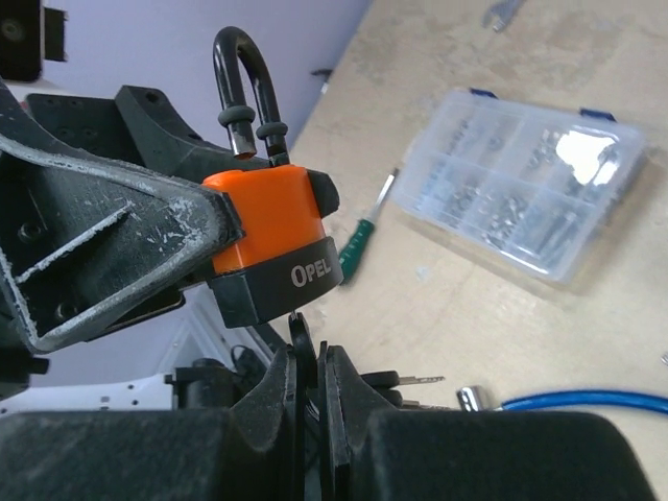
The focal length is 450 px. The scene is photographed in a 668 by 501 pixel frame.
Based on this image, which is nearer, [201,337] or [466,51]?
[466,51]

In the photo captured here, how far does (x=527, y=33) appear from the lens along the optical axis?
1.618 feet

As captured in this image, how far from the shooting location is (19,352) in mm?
248

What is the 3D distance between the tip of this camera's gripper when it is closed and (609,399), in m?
0.30

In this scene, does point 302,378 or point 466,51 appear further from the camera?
point 466,51

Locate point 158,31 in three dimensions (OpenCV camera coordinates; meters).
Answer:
(-0.231, -0.286, 0.587)

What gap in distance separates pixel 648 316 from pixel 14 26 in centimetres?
43.2

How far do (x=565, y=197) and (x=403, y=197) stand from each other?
6.42 inches

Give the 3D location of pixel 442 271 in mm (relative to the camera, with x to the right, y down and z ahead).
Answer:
(114, 23, 482)

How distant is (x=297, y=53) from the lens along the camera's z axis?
70.7cm

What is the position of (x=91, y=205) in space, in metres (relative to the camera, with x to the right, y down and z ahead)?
(-0.075, -0.014, 0.137)

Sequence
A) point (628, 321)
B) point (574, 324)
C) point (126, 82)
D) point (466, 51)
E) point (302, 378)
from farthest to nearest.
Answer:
point (126, 82) > point (466, 51) > point (574, 324) > point (628, 321) > point (302, 378)

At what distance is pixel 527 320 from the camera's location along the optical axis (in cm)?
40.9

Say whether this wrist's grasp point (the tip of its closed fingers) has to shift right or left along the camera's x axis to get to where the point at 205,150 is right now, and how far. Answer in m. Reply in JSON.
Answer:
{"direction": "left", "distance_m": 0.046}

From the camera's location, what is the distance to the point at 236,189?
12.2 cm

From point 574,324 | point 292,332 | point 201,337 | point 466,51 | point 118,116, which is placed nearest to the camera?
point 292,332

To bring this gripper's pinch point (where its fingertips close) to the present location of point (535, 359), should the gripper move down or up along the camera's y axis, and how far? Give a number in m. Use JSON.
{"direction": "down", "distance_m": 0.066}

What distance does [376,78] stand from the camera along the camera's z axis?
0.64 meters

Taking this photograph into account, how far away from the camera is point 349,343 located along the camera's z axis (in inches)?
21.22

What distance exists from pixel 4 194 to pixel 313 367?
0.403 feet

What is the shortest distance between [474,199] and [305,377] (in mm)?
370

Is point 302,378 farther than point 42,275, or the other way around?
point 42,275

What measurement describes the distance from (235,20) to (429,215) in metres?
0.41

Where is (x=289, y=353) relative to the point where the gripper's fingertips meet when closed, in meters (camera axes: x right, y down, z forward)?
(-0.005, -0.001, -0.028)

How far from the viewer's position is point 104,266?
0.455 ft

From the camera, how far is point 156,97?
0.691 feet

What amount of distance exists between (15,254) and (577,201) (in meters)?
0.38
